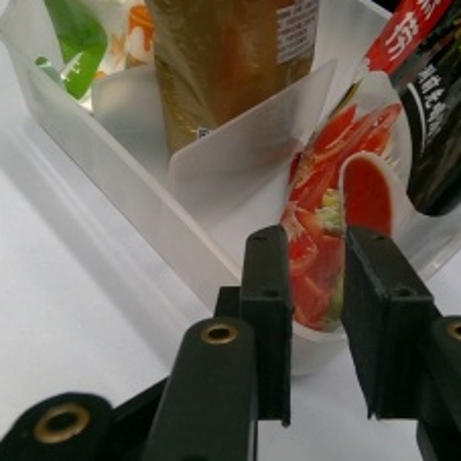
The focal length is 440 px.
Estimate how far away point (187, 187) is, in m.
0.181
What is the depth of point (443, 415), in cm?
6.8
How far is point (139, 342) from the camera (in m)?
0.178
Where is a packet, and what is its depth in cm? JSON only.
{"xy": [234, 33], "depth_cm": 17.2}
